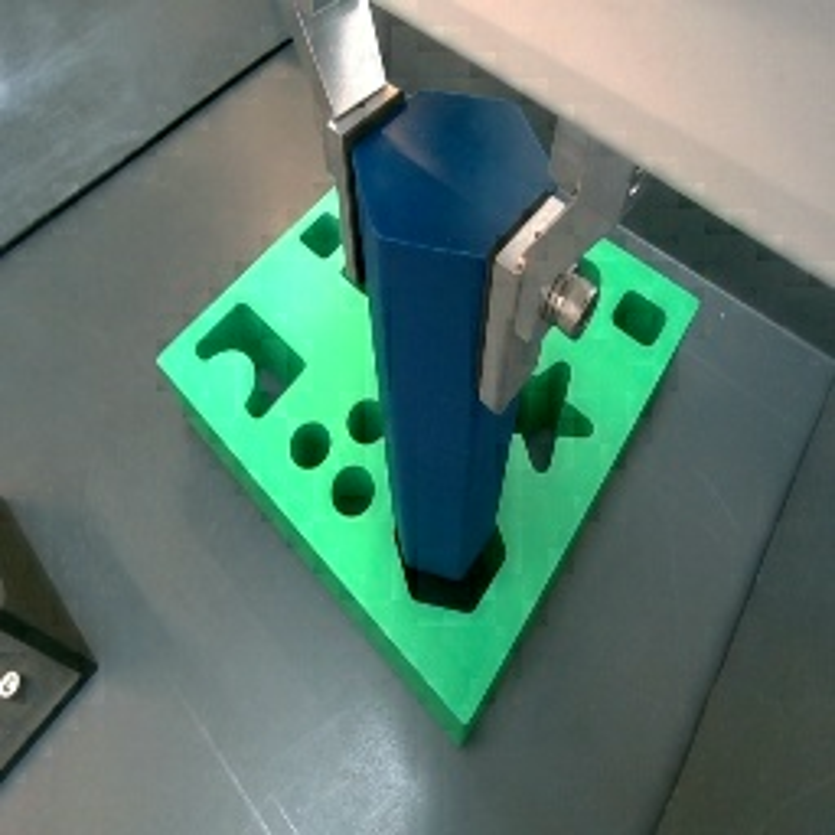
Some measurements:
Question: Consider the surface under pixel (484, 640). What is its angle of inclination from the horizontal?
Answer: about 1°

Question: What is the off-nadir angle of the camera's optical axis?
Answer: about 33°

